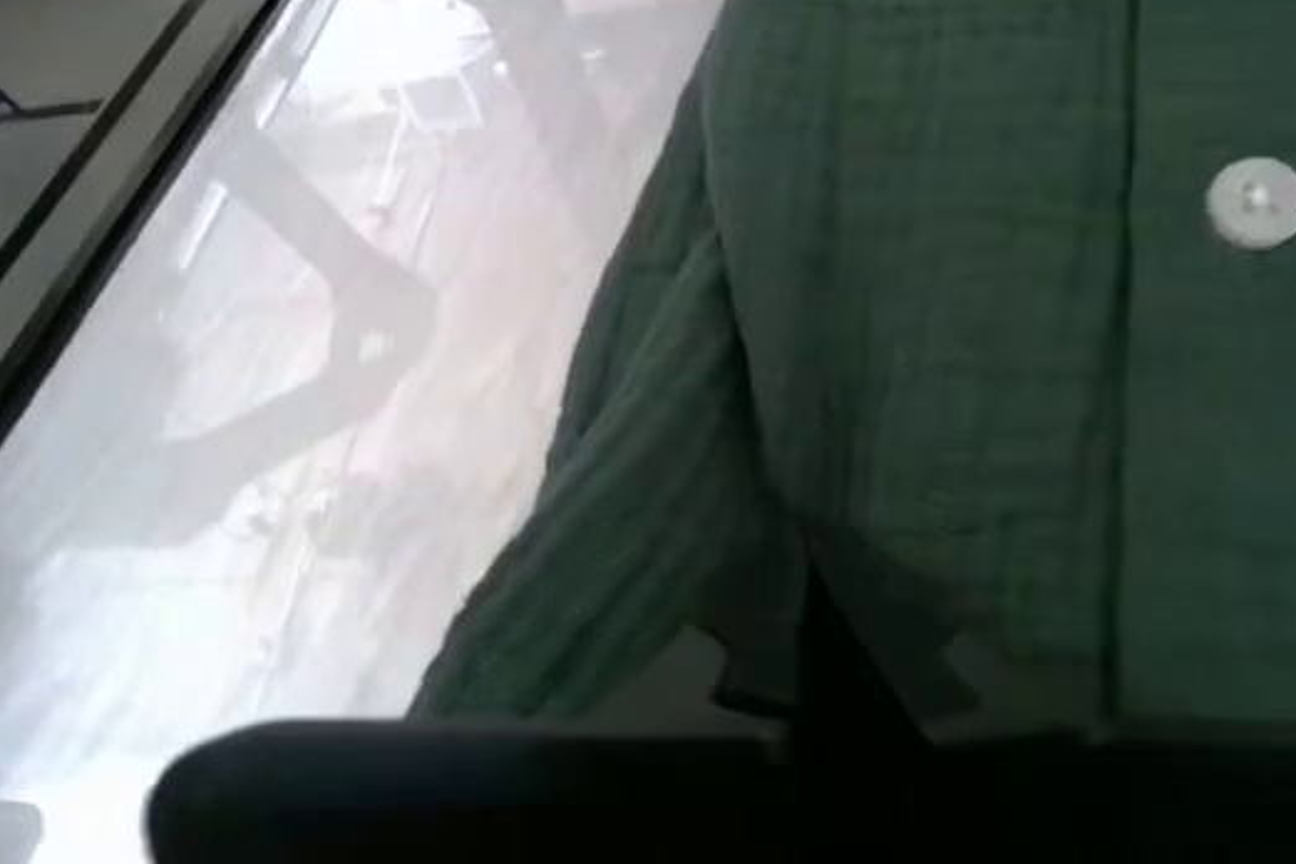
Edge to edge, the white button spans 14 mm.
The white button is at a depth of 115 mm.
